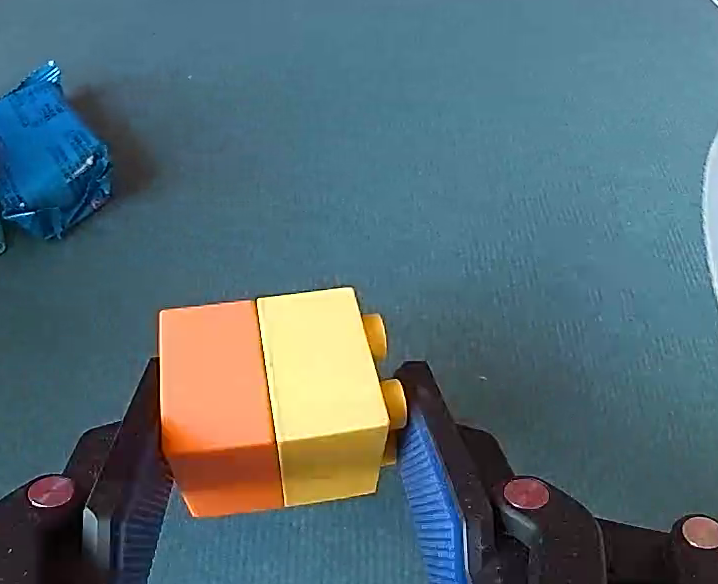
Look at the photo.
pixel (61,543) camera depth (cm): 7
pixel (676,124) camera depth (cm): 24
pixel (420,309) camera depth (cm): 19
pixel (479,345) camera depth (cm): 19
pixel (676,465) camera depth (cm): 16
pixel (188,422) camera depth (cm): 10
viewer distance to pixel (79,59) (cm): 29
